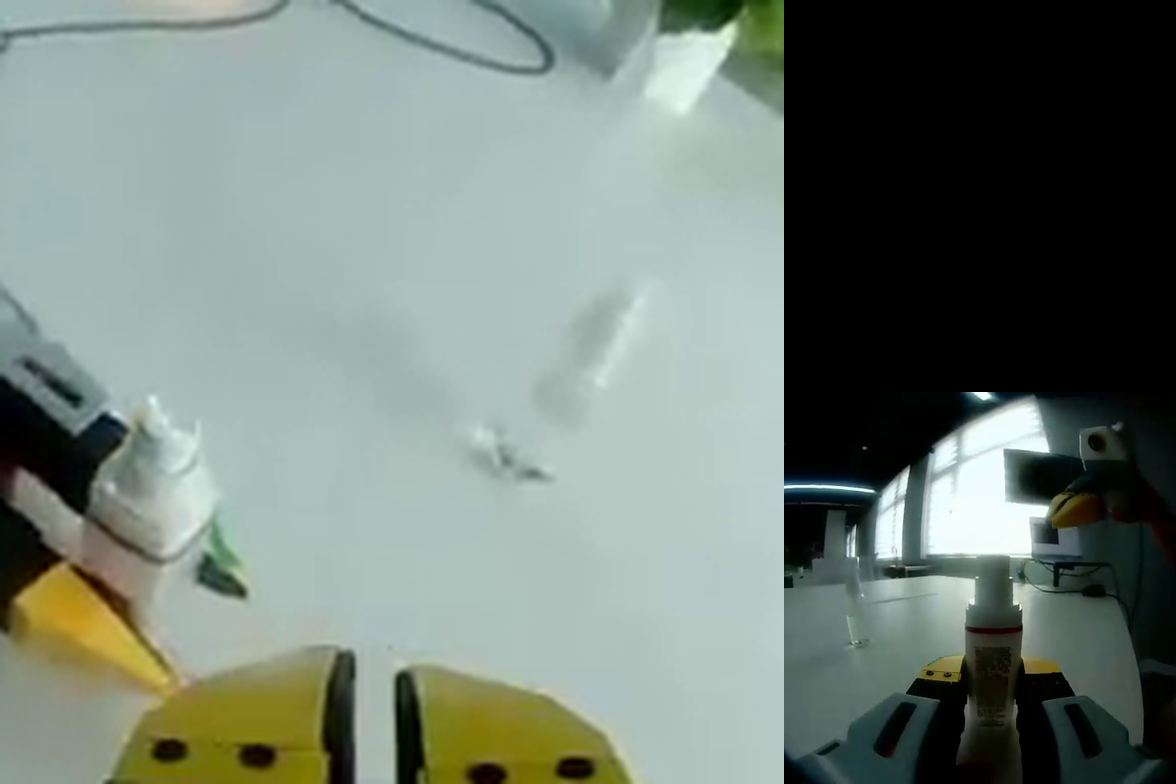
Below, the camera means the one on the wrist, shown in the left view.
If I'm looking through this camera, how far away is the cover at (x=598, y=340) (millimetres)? Maybe 350 mm.
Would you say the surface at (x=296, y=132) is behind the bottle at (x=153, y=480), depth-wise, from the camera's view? Yes
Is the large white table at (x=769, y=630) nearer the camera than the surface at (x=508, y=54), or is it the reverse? The large white table at (x=769, y=630) is the nearer one.
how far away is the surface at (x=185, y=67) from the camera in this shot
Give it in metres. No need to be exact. Approximately 0.60 m.
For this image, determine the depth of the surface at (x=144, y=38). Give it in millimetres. 611 mm or so.
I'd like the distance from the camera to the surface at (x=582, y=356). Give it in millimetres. 357 mm, roughly.
